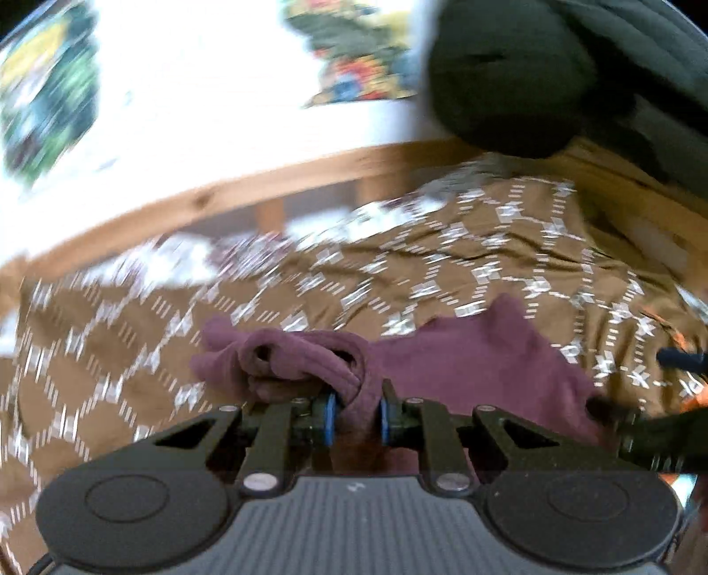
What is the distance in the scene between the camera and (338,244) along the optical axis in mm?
473

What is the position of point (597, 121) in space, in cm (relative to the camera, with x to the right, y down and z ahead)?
(38.4, -30.0, 35.6)

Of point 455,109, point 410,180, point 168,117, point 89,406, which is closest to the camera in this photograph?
point 89,406

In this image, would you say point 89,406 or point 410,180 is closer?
point 89,406

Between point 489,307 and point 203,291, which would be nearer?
point 489,307

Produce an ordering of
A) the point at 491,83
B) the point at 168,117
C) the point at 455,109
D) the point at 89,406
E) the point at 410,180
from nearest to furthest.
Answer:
the point at 89,406
the point at 491,83
the point at 455,109
the point at 168,117
the point at 410,180

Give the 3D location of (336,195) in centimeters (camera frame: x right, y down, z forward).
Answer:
(-3.8, -20.5, 57.4)

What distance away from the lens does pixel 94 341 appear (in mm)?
288

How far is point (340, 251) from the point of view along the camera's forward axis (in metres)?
0.47

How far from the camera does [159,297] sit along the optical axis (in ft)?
1.29

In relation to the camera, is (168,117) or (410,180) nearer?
(168,117)

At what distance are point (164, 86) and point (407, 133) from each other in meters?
0.48

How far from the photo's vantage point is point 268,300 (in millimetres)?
430

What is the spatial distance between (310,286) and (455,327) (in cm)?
19.5

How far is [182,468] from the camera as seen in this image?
0.06m

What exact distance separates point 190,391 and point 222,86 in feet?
1.59

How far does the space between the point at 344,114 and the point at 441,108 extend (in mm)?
232

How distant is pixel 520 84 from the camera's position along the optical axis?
294 mm

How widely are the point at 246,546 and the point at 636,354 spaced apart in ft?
1.37

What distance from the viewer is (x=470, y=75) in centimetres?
31.6

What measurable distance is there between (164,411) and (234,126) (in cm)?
46.3

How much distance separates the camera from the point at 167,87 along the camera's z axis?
387mm

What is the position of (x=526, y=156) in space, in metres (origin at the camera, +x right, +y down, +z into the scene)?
(0.258, -0.233, 0.416)
